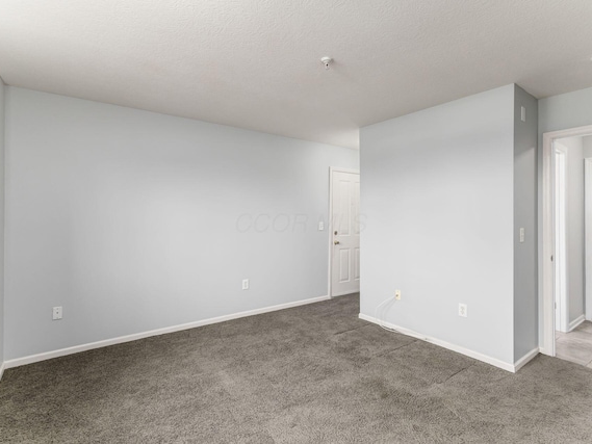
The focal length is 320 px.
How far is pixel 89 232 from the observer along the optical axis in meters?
3.16

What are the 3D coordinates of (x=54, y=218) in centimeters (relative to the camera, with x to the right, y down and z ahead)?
(-225, -3, 299)

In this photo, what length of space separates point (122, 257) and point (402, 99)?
10.8ft

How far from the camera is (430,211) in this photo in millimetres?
3313

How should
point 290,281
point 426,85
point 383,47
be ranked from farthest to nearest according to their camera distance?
point 290,281 > point 426,85 > point 383,47

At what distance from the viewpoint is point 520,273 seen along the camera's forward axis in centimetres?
278

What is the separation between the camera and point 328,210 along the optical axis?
16.7 feet

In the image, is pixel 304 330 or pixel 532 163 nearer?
pixel 532 163

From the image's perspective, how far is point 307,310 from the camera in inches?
175

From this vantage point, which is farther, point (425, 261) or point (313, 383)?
point (425, 261)

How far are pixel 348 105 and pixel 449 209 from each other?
1.48 meters

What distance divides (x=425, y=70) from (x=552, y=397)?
2630 mm

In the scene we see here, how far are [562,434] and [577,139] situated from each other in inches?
141

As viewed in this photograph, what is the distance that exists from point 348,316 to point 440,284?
54.3 inches

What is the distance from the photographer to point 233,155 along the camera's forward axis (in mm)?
4091

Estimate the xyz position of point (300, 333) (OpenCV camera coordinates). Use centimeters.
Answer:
(5, 126, 358)

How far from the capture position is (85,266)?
123 inches

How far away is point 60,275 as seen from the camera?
3.01 metres

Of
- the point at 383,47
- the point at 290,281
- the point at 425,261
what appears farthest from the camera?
the point at 290,281

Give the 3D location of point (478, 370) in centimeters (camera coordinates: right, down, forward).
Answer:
(156, 127, 268)

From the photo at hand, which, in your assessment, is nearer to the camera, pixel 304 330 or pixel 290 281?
pixel 304 330

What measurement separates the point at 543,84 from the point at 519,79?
283 mm

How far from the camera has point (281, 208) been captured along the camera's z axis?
4.56 m
